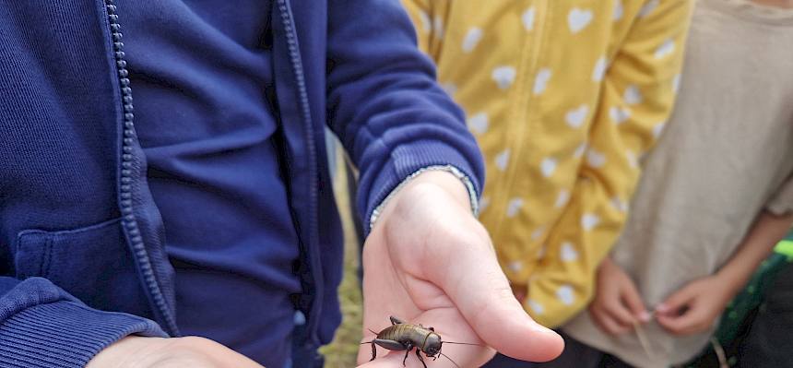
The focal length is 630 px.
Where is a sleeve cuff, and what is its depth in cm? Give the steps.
Location: (417, 166)
Endpoints: (372, 187), (479, 158)
Apparent span = √((479 − 372)² + (187 − 158)²) = 111 px
True span ≈ 7.0 cm
Depth = focal length × true span / apparent span = 630 × 7.0 / 111 = 39.7 cm
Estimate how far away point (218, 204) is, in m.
0.386
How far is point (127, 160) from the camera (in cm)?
33.0
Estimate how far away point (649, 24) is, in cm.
57.4
